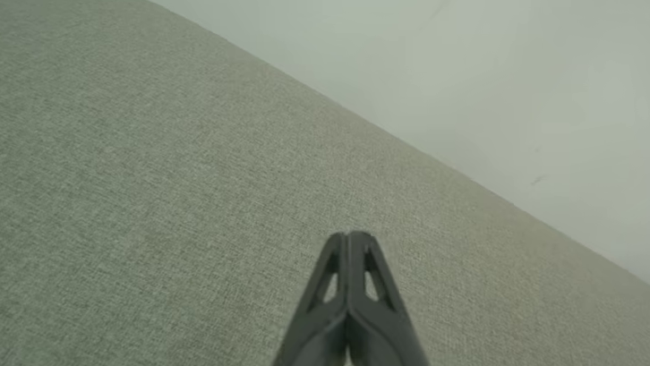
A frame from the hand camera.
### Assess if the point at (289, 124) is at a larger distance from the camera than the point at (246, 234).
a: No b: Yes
b

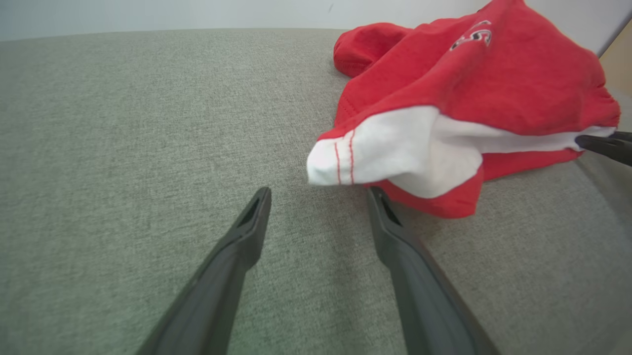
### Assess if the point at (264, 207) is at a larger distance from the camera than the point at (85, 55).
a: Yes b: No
b

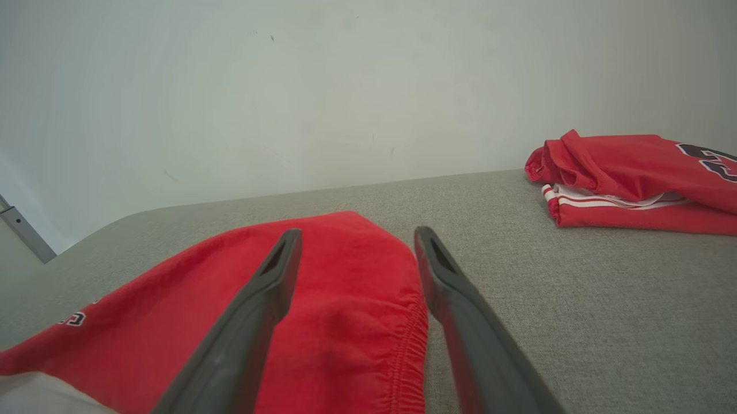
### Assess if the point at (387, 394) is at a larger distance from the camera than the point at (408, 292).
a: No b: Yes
a

